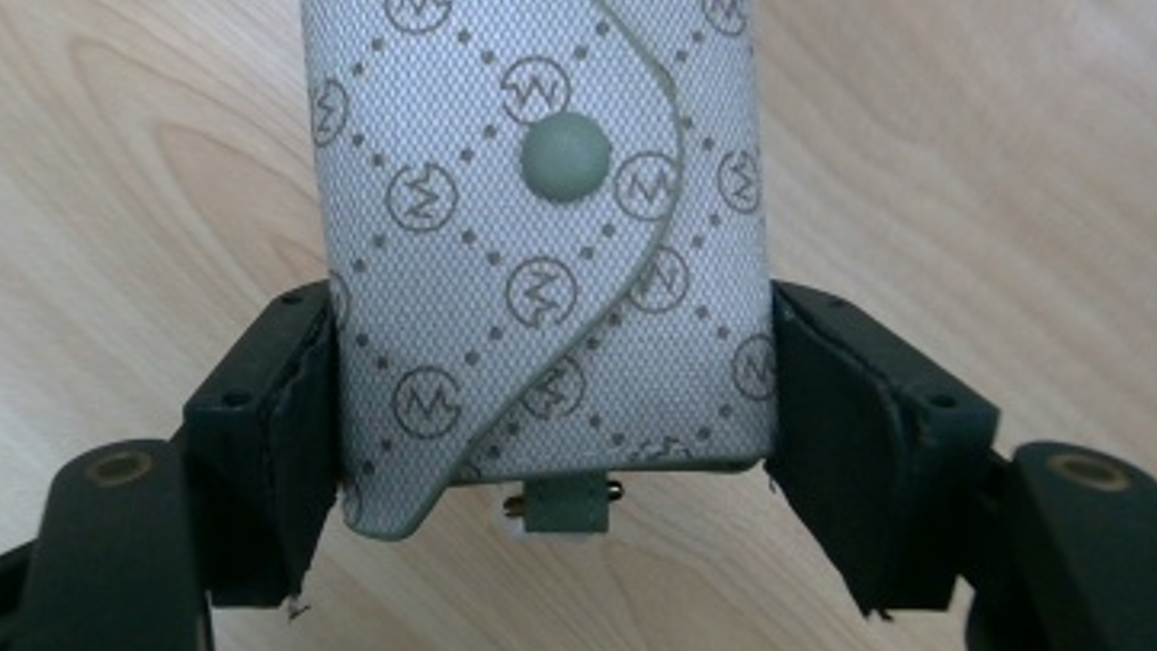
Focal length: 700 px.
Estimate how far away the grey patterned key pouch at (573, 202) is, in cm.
8.6
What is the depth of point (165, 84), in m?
0.17
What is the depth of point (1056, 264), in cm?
18.2
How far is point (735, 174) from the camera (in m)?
0.09
